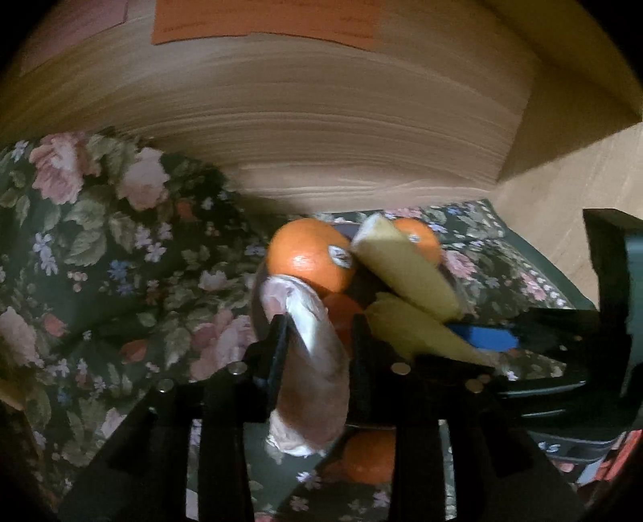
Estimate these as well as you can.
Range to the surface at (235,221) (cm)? 22.1
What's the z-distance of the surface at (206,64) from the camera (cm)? 14.6
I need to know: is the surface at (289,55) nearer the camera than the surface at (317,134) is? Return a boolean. true
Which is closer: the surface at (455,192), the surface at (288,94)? surface at (288,94)
